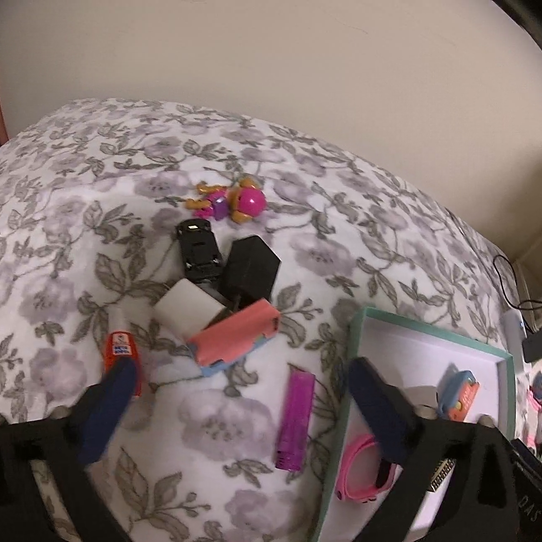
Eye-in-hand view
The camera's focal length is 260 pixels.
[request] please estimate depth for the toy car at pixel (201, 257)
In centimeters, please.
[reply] 21.6 centimeters
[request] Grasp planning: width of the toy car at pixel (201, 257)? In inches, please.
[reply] 1.3 inches
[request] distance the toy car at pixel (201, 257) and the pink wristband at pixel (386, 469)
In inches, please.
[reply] 9.6 inches
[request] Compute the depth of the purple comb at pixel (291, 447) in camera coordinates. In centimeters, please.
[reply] 16.2 centimeters
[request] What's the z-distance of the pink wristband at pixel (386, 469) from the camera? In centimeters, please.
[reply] 14.6 centimeters
